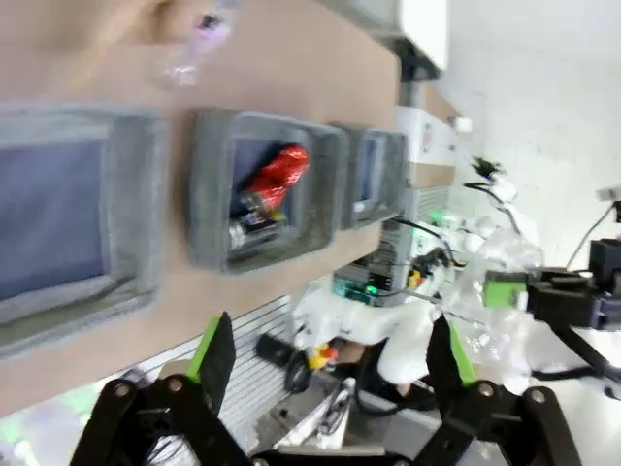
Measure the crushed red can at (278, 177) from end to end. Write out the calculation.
Actual size ≈ 13.6 cm
Endpoints: (251, 211), (303, 147)
Size in pixels = √((303 - 251)² + (211 - 147)²) = 82 px
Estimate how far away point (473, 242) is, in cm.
174.5
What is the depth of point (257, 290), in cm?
63.7
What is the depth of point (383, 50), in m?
0.85
